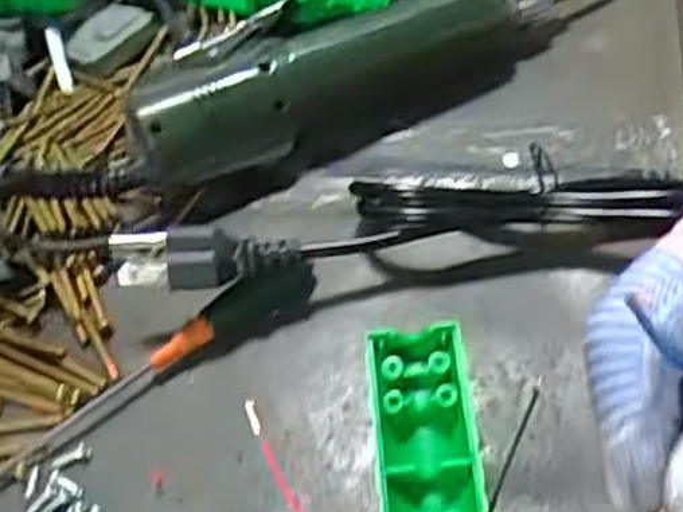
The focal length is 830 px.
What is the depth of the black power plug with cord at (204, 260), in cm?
31.9
